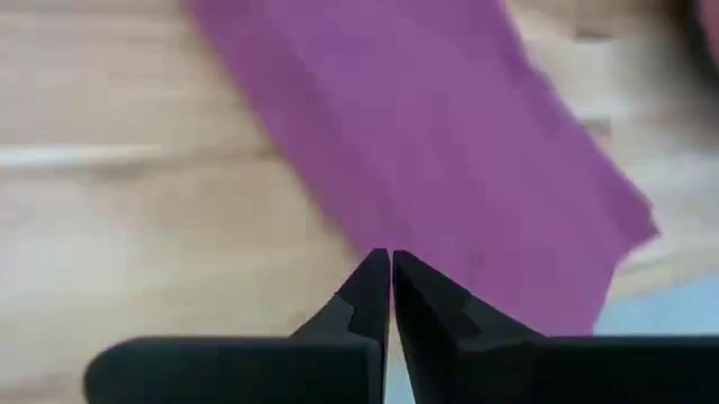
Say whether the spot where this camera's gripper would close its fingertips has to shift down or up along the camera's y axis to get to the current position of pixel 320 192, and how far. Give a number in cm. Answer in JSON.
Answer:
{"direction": "up", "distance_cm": 2.5}

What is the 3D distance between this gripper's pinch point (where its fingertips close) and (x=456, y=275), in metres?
0.082

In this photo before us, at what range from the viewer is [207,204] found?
5.67 inches

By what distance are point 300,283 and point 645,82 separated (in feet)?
0.791

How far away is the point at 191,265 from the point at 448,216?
0.118 metres

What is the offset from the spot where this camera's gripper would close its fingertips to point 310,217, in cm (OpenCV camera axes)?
(-3.3, -1.4, 4.8)

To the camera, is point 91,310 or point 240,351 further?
point 91,310

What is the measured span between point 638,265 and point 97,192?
286mm

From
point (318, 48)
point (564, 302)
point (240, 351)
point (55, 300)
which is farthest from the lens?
point (564, 302)

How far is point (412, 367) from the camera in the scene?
0.277 feet

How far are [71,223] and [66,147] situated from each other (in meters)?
0.027

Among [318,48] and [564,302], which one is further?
[564,302]

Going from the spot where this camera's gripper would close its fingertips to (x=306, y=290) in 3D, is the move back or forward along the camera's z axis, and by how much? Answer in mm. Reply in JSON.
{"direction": "forward", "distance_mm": 48}

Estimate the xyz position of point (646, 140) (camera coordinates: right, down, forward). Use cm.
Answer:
(17.8, -4.1, 22.5)

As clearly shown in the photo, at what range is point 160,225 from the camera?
13.9 cm

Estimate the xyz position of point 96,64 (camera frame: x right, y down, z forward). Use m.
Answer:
(-0.097, -0.052, 0.132)

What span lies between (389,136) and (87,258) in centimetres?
13.0

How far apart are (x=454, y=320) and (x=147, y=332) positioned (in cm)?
12.6

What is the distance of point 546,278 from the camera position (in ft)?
0.654

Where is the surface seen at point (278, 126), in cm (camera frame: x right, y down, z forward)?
(-3.6, -3.4, 15.3)

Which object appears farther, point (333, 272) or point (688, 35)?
point (688, 35)

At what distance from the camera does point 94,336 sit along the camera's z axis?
0.433 feet

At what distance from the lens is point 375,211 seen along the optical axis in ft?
0.550

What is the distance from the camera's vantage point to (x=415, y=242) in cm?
17.4

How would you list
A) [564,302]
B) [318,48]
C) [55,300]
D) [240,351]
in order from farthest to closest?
1. [564,302]
2. [318,48]
3. [55,300]
4. [240,351]

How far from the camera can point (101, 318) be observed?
0.133 m

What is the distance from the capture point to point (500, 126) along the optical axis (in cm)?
19.0
